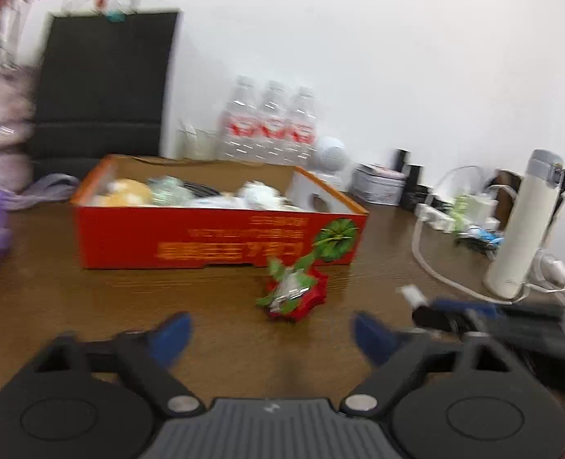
[INFO] estimated depth of point (x=174, y=396): 6 cm.
[INFO] depth of point (x=193, y=169): 48 cm.
[INFO] the orange cardboard box at (x=214, y=248) depth: 31 cm.
